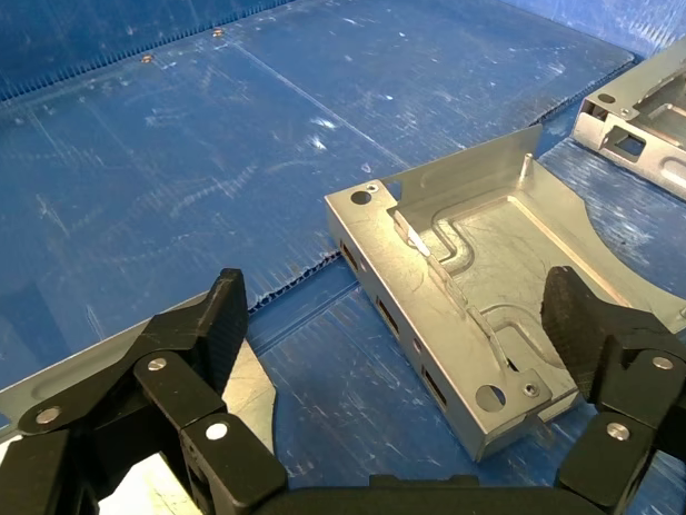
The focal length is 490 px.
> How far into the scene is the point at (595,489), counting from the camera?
Approximately 6.9 cm.
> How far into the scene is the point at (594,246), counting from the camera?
Approximately 19.9 cm.
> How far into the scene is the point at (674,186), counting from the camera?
Approximately 21.2 cm.
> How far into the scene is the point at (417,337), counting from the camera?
Approximately 15.1 cm.
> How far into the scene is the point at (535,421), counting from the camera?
Approximately 14.0 cm.
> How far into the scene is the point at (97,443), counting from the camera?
Approximately 9.8 cm.
